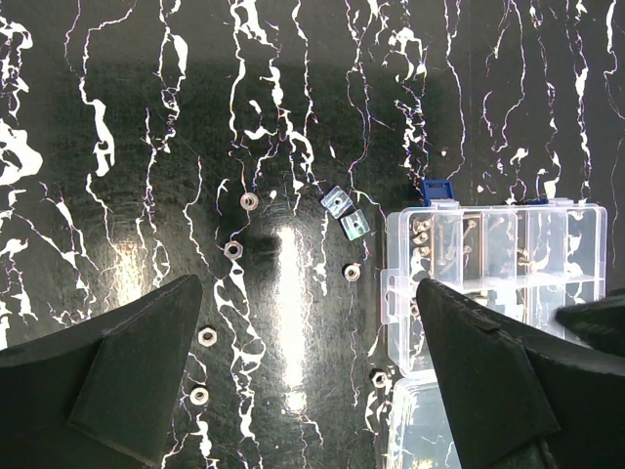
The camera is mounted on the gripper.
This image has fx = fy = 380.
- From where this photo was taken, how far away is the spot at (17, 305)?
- Approx. 0.256 metres.
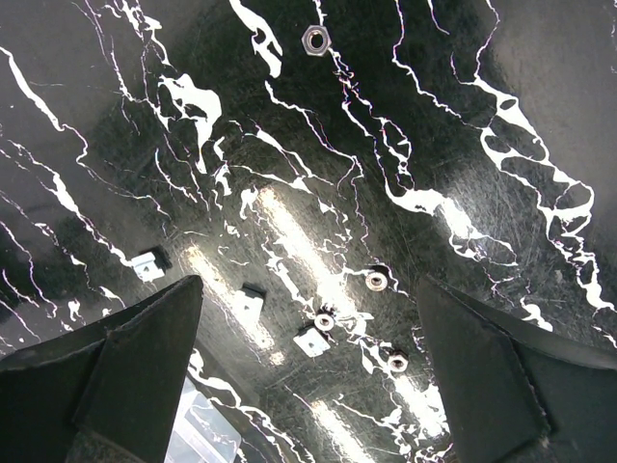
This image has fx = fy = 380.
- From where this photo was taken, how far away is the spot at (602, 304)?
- Approx. 0.218 metres.
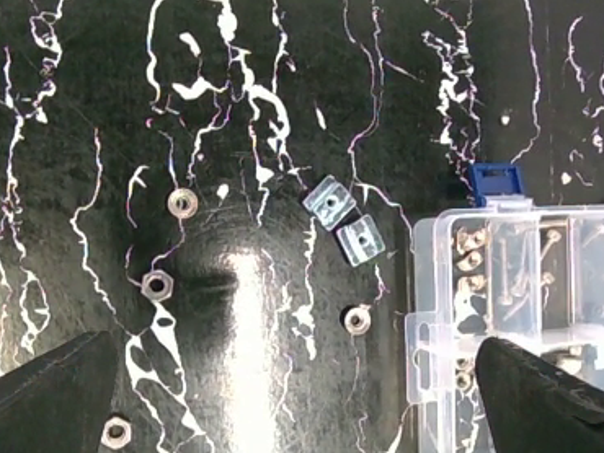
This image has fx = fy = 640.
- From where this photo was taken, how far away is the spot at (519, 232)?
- Approx. 0.307 metres.
